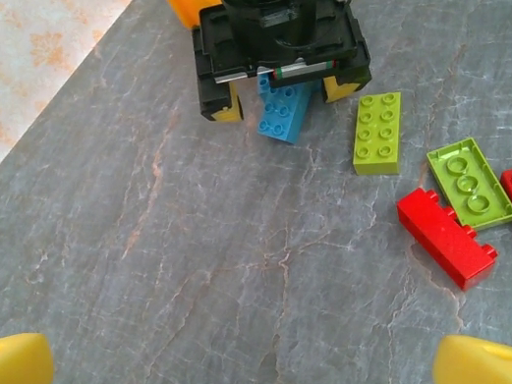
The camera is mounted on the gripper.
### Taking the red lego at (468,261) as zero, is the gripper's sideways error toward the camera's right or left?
left

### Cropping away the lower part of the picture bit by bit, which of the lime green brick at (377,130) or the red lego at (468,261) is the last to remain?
the lime green brick

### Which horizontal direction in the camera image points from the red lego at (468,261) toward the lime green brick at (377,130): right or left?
left

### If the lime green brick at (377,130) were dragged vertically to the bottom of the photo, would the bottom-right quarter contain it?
yes

